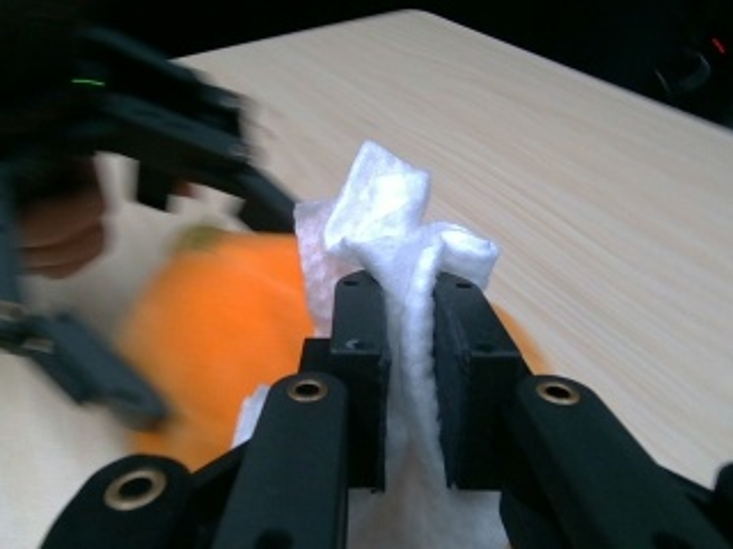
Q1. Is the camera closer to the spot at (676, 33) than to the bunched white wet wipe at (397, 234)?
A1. No

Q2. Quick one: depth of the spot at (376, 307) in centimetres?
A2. 8.7cm

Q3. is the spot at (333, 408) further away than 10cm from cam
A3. No

